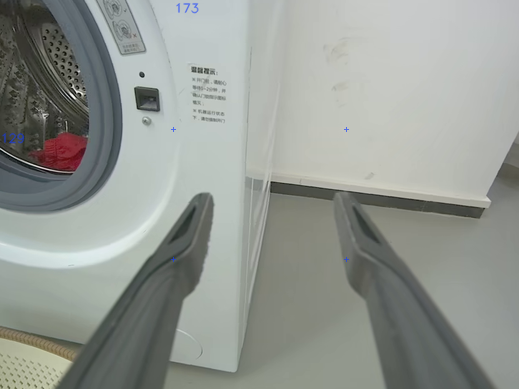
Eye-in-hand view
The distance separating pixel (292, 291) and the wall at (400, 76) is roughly 61.5 cm.
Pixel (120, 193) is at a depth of 37.1 cm.
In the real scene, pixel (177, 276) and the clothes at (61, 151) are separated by 57.3 cm, point to point.
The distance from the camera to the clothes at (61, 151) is 54.4 cm.
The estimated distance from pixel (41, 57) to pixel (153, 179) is 59.7 cm.
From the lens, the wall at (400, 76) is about 78.7 cm away.
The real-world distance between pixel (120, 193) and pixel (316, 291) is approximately 51.1 cm.
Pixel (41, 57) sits 69.7 cm from the camera.
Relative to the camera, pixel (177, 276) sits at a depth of 8.3 cm.
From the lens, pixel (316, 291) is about 71.9 cm away.
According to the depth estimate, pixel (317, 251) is 82.7 cm from the camera.
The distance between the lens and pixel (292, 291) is 71.8 cm.
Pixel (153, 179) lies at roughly 34.8 cm from the camera.
